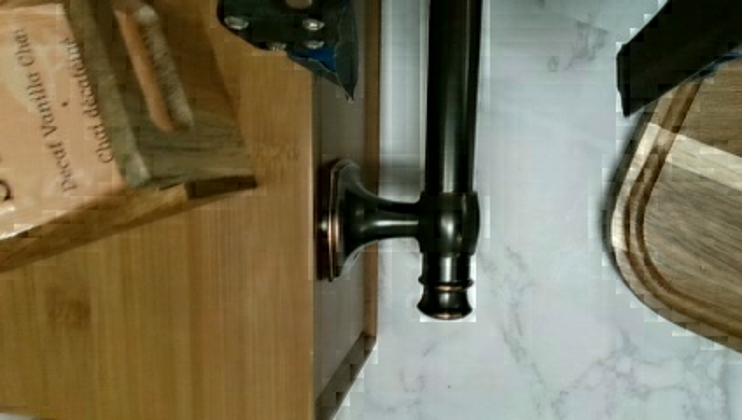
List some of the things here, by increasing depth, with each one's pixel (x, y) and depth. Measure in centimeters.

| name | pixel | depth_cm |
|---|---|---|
| wooden tea box | [114, 118] | 13.6 |
| orange tea packet | [56, 158] | 16.1 |
| wooden cutting board | [217, 310] | 20.5 |
| wooden cutting board | [676, 230] | 27.7 |

